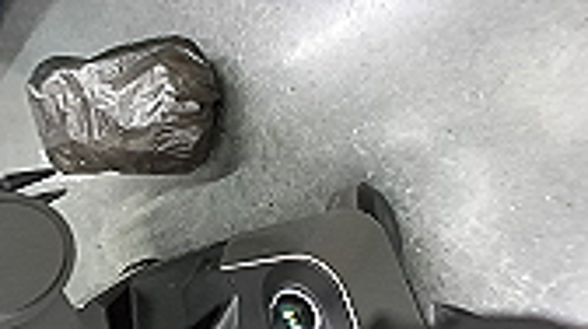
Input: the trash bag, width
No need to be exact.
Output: 231 mm.
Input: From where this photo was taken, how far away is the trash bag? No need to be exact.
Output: 541 mm.
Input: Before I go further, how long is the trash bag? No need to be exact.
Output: 326 mm.
